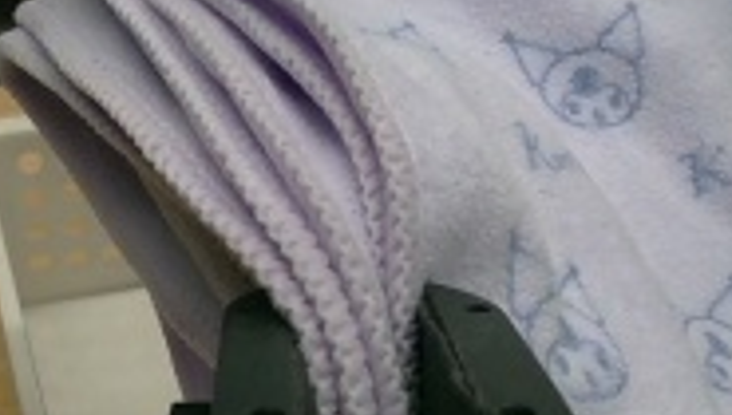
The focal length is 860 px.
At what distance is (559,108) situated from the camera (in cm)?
18.6

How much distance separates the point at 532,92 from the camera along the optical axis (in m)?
0.185

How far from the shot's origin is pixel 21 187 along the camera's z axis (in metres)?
0.312

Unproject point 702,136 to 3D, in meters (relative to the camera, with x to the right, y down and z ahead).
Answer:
(0.069, -0.014, 0.191)

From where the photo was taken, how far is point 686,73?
19.4 cm

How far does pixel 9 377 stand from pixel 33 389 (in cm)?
11.6

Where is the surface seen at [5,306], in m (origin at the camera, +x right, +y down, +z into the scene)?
(-0.101, 0.027, 0.229)

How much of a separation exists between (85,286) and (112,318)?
0.018 metres

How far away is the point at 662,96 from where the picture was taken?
0.631ft

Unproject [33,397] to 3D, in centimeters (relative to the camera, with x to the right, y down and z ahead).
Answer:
(-8.4, 4.8, 20.5)

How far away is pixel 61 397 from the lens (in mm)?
304

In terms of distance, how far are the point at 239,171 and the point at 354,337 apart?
2.3cm

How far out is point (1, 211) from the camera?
31.2cm

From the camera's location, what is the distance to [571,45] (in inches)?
7.56

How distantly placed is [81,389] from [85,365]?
12 millimetres

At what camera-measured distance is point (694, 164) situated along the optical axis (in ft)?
0.617
